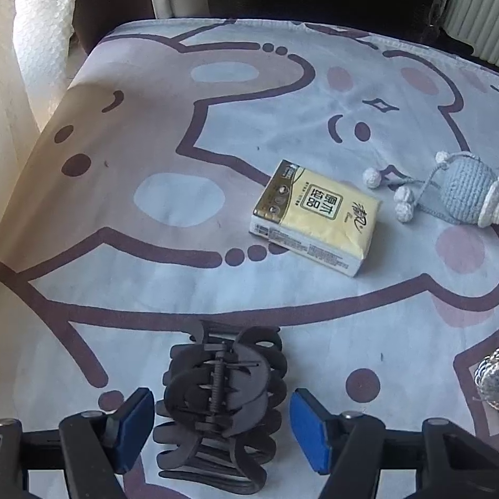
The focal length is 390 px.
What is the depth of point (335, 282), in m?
0.24
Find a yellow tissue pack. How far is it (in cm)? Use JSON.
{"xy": [307, 212], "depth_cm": 22.8}
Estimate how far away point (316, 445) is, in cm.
10.8
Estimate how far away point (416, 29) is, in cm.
57.0
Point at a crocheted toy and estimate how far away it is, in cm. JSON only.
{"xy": [476, 196], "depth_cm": 22.8}
